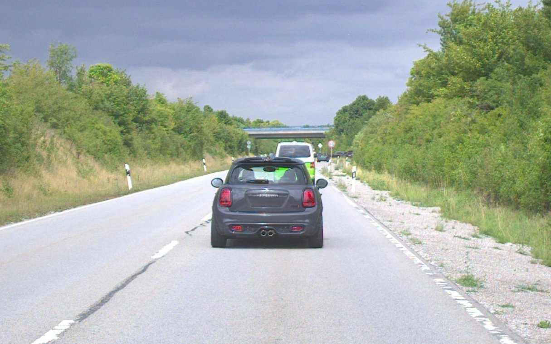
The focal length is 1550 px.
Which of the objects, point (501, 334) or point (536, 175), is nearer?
point (501, 334)

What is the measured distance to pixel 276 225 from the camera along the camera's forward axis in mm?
22598

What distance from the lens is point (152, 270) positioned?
19.3 metres

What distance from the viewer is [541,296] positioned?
1724 centimetres

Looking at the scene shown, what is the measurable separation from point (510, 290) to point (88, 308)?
17.5ft

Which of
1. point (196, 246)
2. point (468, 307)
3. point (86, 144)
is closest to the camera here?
point (468, 307)

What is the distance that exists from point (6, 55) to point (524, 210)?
2023 cm

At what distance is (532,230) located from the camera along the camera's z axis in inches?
1248

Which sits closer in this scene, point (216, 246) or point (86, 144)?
point (216, 246)

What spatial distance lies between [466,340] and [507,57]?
157 ft

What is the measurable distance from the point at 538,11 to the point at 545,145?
471 inches

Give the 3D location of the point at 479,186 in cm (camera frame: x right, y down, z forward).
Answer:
(667, 48, 5072)

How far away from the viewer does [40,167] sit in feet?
194

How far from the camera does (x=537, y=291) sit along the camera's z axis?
17.7m

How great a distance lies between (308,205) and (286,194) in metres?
0.37

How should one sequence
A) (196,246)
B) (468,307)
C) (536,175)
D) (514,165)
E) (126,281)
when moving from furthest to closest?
(514,165)
(536,175)
(196,246)
(126,281)
(468,307)

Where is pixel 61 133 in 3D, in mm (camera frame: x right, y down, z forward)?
(-10021, -1799, 73115)

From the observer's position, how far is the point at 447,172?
5880 centimetres

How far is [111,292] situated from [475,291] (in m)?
3.90

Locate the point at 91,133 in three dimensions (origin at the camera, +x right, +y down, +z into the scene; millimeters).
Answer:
(-9018, -1873, 76561)

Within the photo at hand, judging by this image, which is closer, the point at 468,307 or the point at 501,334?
the point at 501,334

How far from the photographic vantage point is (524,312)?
14.6 meters

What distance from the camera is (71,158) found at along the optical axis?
69.9 metres
